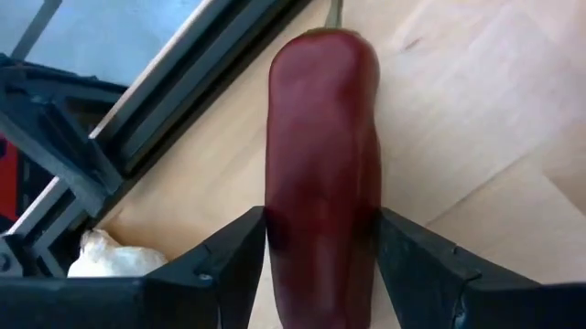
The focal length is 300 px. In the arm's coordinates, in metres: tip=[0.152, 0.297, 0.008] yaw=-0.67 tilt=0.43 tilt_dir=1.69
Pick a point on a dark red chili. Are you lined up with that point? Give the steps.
Dark red chili: at (322, 174)
Going straight down, the gripper lands at: (322, 219)
Gap right in the picture: about 0.002 m
Gap up in the picture: about 0.017 m
Picture right, in the arm's axes = (cos(yaw), sin(yaw)) = (cos(-0.67), sin(-0.67)) = (0.784, -0.621)
Picture up, in the arm's axes = (-sin(yaw), cos(yaw)) = (0.621, 0.784)
Move = gap right * picture right + gap up * picture up = 0.002 * (0.784, -0.621) + 0.017 * (0.621, 0.784) = (0.012, 0.012) m
New position = tip + move = (0.152, 0.297) + (0.012, 0.012) = (0.164, 0.309) m
Distance to move = sqrt(0.012^2 + 0.012^2) = 0.017 m
Lined up (within 0.02 m)? 0.017 < 0.02, so yes
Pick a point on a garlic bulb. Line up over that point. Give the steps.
Garlic bulb: at (115, 256)
Going straight down, the gripper lands at: (322, 219)
Gap right in the picture: about -0.087 m
Gap up in the picture: about -0.019 m
Picture right, in the arm's axes = (cos(yaw), sin(yaw)) = (cos(-0.67), sin(-0.67)) = (0.784, -0.621)
Picture up, in the arm's axes = (-sin(yaw), cos(yaw)) = (0.621, 0.784)
Move = gap right * picture right + gap up * picture up = -0.087 * (0.784, -0.621) + (-0.019) * (0.621, 0.784) = (-0.080, 0.039) m
New position = tip + move = (0.152, 0.297) + (-0.080, 0.039) = (0.072, 0.336) m
Distance to move = sqrt((-0.080)^2 + 0.039^2) = 0.089 m
Lined up already (within 0.02 m)? 0.089 >= 0.02, so no
